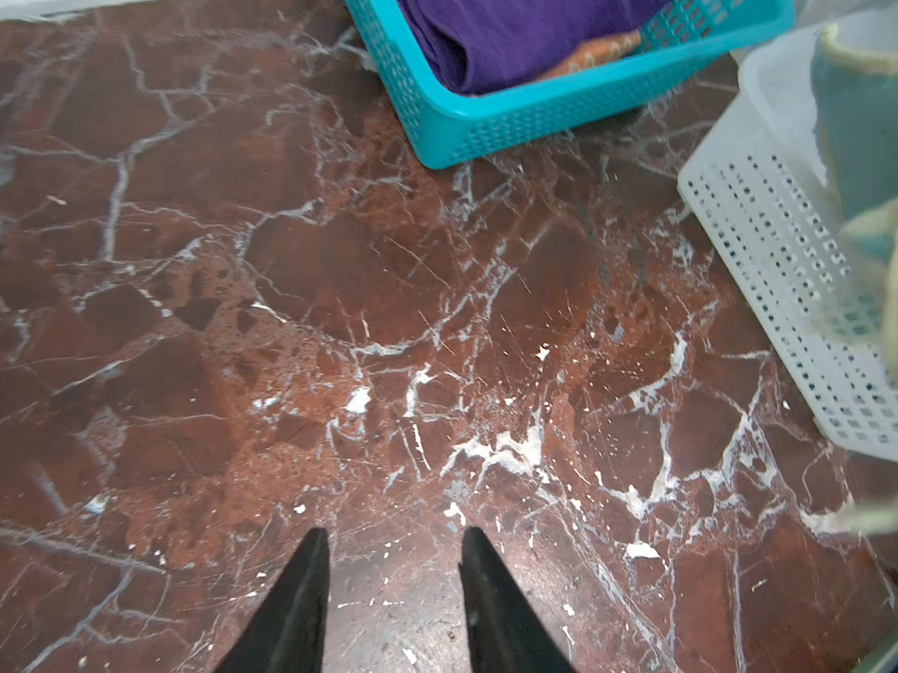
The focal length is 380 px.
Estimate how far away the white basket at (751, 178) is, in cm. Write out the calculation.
Real size: about 29.9 cm
Edge pixels: (739, 76), (825, 436)
Size in pixels = sqrt((825 - 739)^2 + (436 - 76)^2) = 370 px
Distance from the camera = focal length * real size / size in pixels = 380 * 29.9 / 370 = 30.7 cm
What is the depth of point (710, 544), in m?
0.301
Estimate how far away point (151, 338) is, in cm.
26.3
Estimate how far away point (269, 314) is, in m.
0.282
